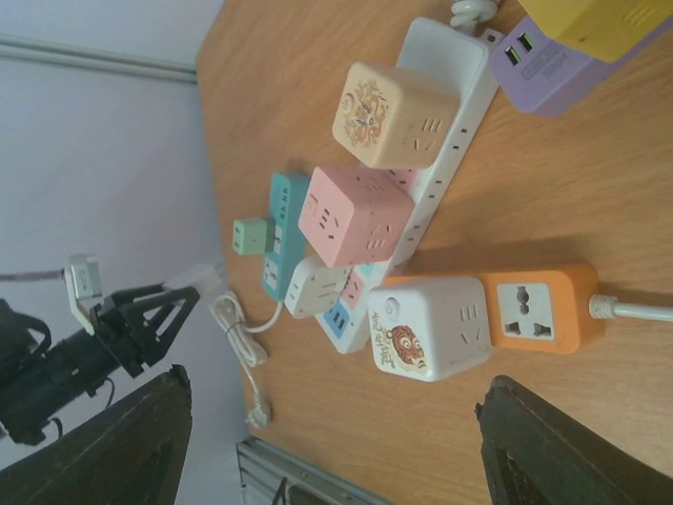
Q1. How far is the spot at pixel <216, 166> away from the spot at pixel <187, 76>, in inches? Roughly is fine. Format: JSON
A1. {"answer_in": 9}

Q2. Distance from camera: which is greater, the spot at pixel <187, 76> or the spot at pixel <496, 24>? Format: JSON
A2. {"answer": "spot at pixel <187, 76>"}

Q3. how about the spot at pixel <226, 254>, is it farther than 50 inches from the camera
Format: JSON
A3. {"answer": false}

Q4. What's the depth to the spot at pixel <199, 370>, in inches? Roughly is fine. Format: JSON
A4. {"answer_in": 29}

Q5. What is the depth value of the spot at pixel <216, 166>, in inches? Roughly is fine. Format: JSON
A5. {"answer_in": 29}

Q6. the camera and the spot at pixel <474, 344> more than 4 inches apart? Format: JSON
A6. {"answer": true}

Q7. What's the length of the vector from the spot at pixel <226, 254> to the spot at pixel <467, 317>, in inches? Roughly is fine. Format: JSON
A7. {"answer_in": 22}

